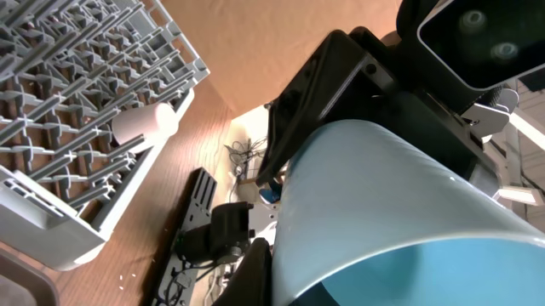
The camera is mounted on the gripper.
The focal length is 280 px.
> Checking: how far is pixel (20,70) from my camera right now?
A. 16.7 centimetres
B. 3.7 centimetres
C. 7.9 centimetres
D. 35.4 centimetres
D
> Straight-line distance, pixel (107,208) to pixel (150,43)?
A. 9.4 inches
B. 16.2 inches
B
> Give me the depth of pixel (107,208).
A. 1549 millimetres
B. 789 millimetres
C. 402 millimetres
C
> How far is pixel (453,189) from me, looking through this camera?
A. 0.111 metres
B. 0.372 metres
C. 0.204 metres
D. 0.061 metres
D
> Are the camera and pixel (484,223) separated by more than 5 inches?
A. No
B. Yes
A
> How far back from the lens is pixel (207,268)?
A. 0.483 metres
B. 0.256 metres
A
